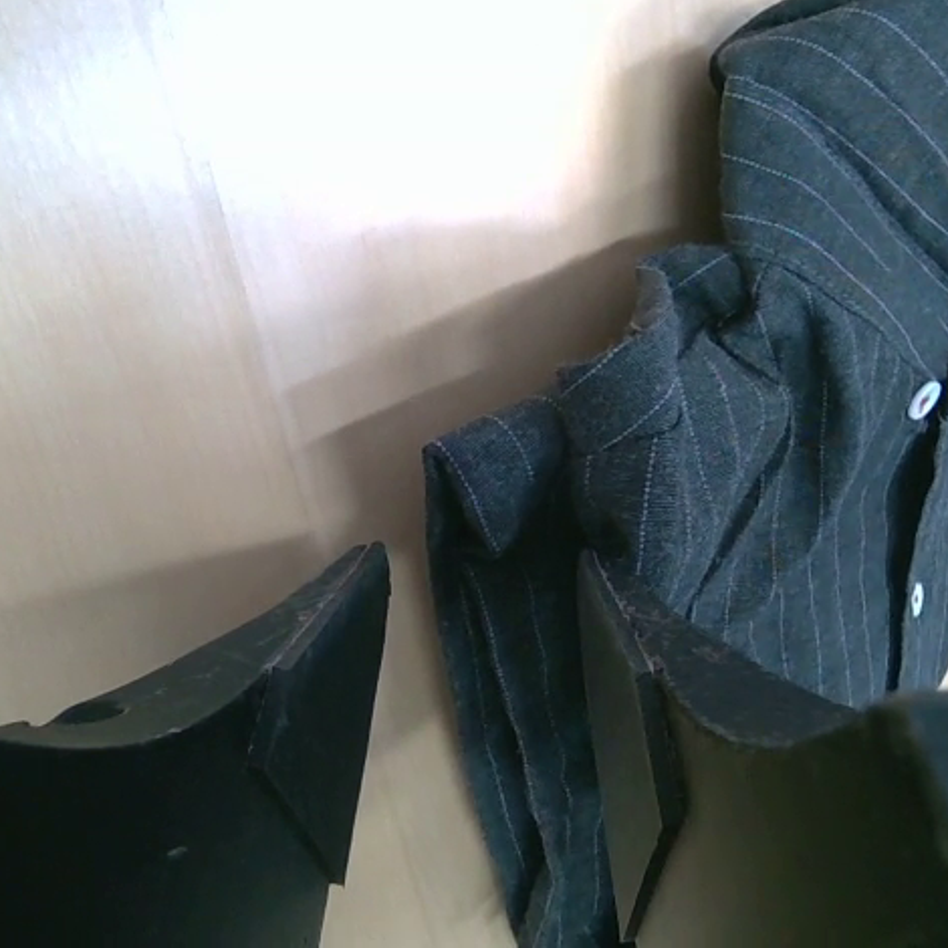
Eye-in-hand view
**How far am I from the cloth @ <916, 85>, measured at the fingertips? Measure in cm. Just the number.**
13.7

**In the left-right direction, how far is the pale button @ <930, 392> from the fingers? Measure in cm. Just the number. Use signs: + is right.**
11.7

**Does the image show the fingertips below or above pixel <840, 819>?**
above

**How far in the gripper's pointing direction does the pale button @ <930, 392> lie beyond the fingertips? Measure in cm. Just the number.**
6.6

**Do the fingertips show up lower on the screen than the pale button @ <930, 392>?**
yes

